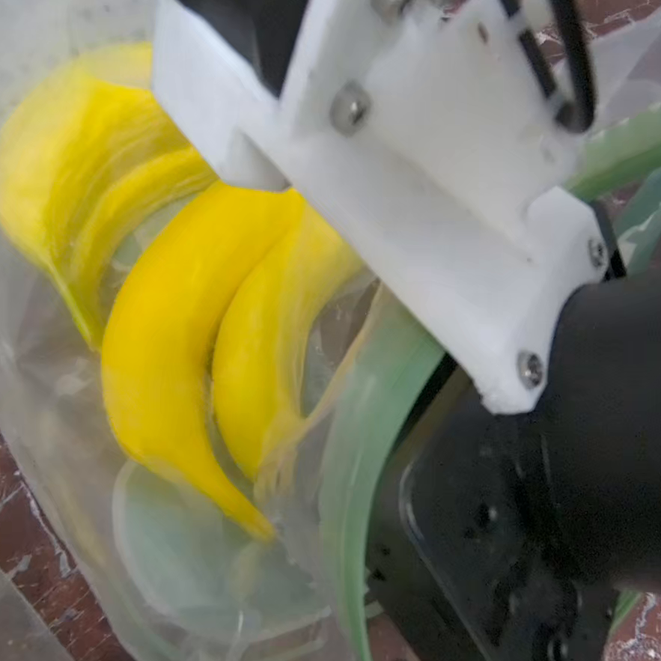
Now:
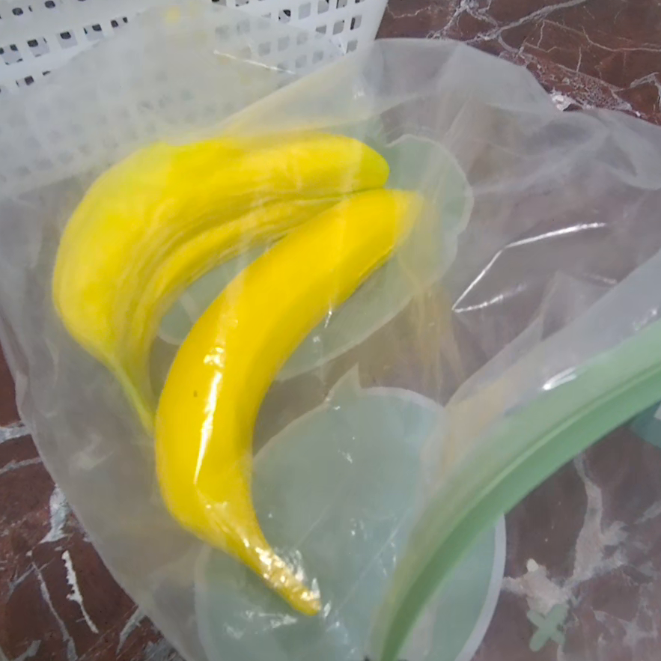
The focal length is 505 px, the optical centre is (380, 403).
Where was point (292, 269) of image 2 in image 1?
hidden
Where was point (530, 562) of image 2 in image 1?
hidden
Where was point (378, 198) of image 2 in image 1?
hidden
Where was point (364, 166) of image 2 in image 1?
hidden
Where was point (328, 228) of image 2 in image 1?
hidden
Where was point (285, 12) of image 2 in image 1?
out of view
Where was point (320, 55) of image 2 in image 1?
out of view
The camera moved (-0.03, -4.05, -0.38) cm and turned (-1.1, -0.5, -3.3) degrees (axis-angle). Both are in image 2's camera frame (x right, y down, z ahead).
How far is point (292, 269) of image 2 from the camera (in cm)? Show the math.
In image 1: hidden, so can't triangulate
Estimated depth ≈ 19.8 cm
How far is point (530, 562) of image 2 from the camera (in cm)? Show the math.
In image 1: hidden, so can't triangulate
Estimated depth ≈ 20.4 cm
